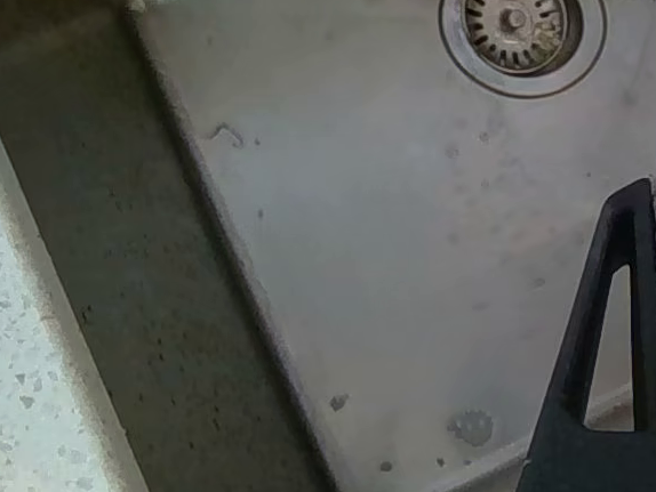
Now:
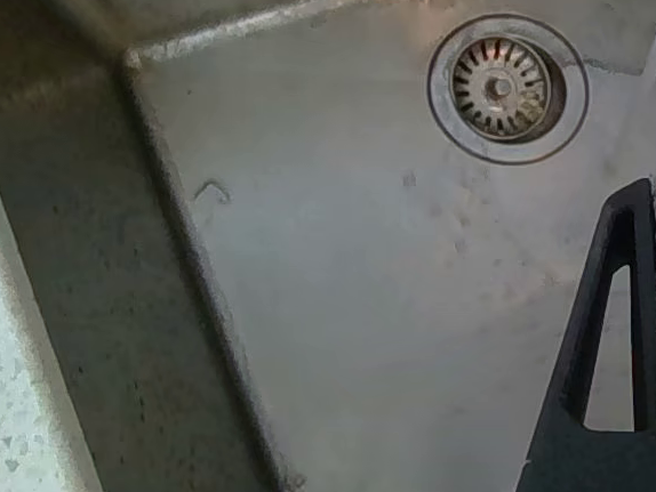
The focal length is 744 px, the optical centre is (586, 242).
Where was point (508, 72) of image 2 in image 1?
[522, 3]
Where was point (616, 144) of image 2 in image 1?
[634, 74]
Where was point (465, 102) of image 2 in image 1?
[479, 35]
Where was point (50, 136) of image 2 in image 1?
[52, 76]
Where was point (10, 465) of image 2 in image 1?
[26, 401]
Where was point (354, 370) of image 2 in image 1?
[377, 311]
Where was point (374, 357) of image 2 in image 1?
[396, 298]
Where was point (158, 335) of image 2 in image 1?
[176, 278]
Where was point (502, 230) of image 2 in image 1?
[521, 166]
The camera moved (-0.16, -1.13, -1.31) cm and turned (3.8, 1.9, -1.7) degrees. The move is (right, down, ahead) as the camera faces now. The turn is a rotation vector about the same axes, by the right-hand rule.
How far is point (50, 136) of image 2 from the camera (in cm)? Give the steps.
Same point in image 1: (52, 76)
Lens distortion: too large to triangulate
Depth by eye ≈ 34.2 cm
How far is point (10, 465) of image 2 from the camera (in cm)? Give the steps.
Same point in image 1: (26, 401)
Lens distortion: too large to triangulate
Depth by eye ≈ 23.1 cm
